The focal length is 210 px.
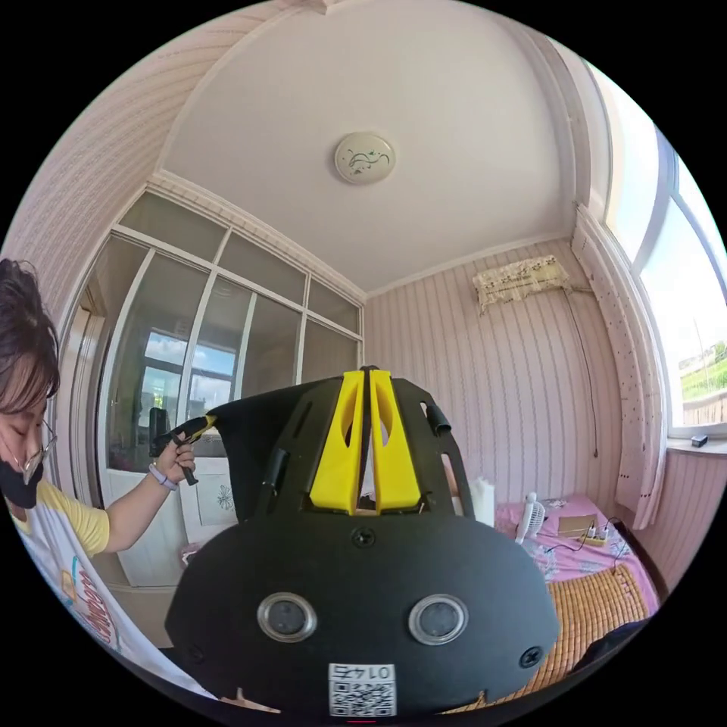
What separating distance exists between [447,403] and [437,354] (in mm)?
560

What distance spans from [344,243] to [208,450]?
248.6 cm

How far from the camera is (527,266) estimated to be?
1.643 m

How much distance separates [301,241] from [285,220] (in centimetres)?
33.2

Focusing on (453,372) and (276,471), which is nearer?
(276,471)

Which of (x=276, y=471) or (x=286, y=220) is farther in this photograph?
(x=286, y=220)

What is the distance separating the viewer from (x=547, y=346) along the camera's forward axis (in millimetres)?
1592

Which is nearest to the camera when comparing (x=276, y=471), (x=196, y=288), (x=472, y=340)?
(x=276, y=471)

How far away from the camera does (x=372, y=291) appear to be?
3.033 metres

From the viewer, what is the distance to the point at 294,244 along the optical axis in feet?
7.025

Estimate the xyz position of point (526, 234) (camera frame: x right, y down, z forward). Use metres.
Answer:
(1.818, -1.528, 1.671)

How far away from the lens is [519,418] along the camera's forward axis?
1.689 meters

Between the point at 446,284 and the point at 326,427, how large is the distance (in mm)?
2701

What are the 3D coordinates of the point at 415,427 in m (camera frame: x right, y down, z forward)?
(0.020, 0.022, 0.080)

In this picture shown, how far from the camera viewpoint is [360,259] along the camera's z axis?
2416 millimetres

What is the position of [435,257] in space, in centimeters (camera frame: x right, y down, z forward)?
(86.7, -137.5, 230.0)

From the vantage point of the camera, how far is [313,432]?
0.078 meters

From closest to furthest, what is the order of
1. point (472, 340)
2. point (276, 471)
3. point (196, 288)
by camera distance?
point (276, 471), point (196, 288), point (472, 340)

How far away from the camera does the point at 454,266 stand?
7.576ft

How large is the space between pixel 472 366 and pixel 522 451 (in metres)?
0.997

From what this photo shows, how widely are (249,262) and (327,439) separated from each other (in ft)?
7.985

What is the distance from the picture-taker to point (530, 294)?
172.1 cm
